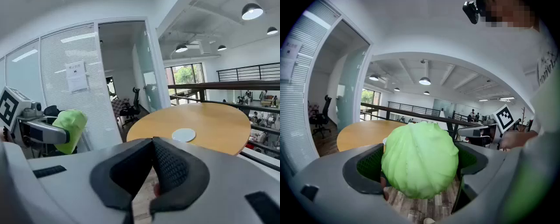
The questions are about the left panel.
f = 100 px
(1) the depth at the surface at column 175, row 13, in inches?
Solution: I'd estimate 37.7 in.
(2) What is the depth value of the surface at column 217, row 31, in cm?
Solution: It's 320.7 cm away.
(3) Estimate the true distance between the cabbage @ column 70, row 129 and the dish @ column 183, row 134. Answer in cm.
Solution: Approximately 60.7 cm.
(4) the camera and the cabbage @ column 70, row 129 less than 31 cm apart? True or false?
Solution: True
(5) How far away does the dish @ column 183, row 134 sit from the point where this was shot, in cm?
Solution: The camera is 60.5 cm from the dish @ column 183, row 134.
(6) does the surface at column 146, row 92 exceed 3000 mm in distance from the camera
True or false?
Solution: False
